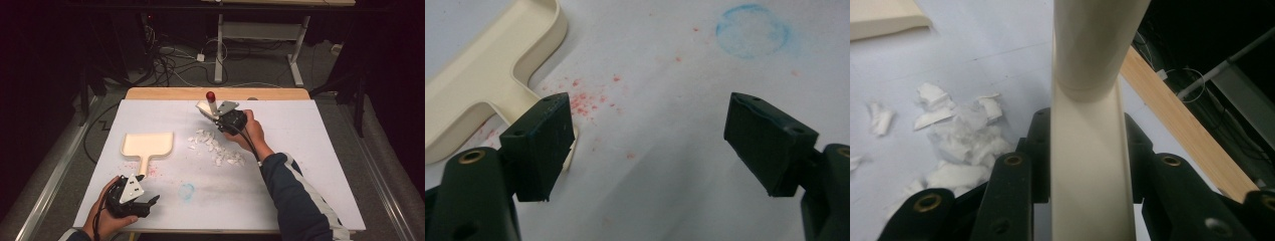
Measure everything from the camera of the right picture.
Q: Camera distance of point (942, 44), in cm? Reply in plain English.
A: Point (942, 44) appears at a camera distance of 19.5 cm.
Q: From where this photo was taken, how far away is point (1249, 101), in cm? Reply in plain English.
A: Relative to the camera, point (1249, 101) sits at a depth of 120.6 cm.
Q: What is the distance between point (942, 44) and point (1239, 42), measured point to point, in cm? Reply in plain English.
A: The 3D distance between point (942, 44) and point (1239, 42) comes to 144.6 cm.
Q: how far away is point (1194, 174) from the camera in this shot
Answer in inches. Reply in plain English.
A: From the lens, point (1194, 174) is about 2.6 in away.
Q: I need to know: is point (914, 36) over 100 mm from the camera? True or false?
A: true
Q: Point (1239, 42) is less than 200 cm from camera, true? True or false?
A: true
